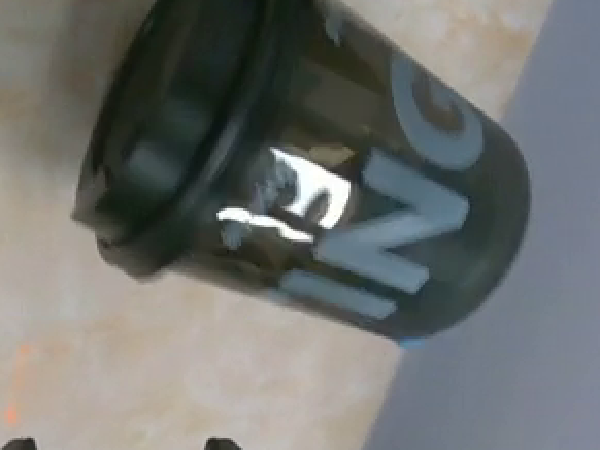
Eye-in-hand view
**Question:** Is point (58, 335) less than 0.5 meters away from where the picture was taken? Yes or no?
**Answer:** Yes

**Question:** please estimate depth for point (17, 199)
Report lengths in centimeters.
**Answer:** 25.4 centimeters

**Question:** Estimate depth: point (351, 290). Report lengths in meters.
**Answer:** 0.232 meters

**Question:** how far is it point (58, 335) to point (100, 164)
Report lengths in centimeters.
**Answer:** 8.2 centimeters

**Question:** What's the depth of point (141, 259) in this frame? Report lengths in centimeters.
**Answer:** 21.0 centimeters

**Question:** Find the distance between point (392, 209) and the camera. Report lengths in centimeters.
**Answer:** 22.2 centimeters

